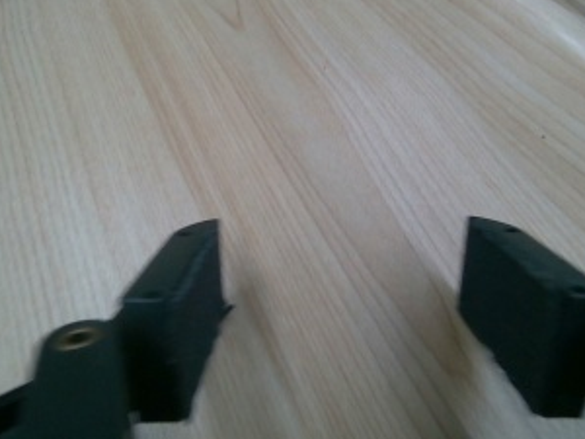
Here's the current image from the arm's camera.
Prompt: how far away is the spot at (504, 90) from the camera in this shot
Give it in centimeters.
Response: ~14.1 cm

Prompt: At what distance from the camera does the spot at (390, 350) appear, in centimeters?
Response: ~10.0 cm

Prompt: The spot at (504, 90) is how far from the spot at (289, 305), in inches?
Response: ~4.1 in

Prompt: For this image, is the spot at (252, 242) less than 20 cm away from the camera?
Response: Yes

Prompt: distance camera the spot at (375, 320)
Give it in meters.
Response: ~0.104 m

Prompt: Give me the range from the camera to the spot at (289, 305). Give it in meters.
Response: ~0.107 m

